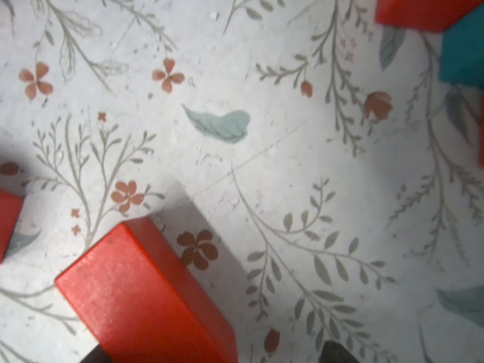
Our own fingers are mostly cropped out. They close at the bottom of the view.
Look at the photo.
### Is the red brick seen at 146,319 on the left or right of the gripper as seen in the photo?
Left

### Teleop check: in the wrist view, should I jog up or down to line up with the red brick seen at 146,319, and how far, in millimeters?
22 millimeters up

